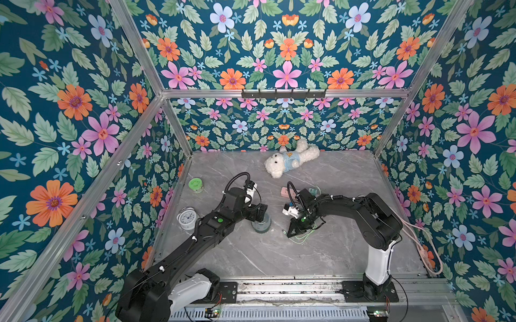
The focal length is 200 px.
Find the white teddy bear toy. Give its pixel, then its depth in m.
(276, 164), 1.060 m
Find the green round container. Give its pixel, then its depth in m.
(195, 185), 1.019 m
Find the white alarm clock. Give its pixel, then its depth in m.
(187, 216), 0.923 m
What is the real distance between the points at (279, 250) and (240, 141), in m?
0.671
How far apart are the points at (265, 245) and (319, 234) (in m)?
0.251
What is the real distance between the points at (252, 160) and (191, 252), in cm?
75.4
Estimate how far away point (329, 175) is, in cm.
112.3
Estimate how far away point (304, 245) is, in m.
0.872
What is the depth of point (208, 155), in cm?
123.9
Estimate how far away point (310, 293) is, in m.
0.758
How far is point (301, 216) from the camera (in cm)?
83.6
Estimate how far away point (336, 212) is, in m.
0.634
